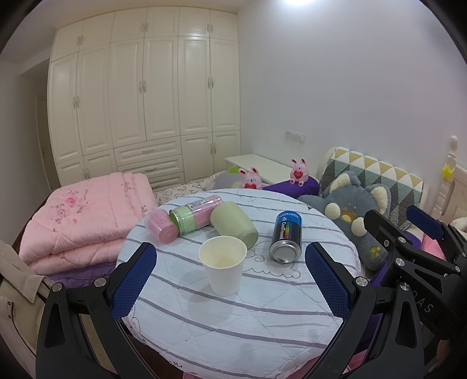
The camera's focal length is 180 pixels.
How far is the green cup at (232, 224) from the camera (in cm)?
40.0
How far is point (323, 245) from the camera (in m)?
0.364
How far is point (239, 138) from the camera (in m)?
2.315
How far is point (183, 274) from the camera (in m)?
0.310
